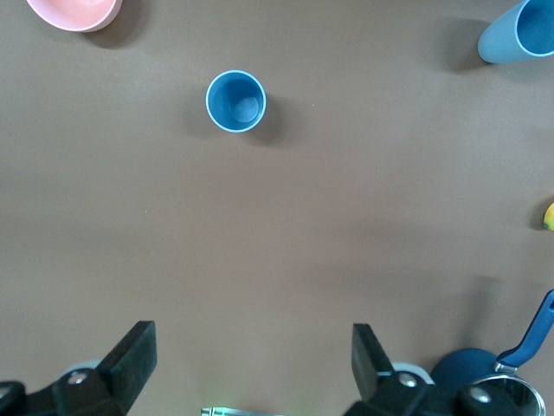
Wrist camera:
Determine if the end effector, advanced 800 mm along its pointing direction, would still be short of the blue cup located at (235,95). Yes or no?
No.
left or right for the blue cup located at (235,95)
Left.
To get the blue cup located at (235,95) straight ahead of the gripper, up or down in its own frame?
Up.
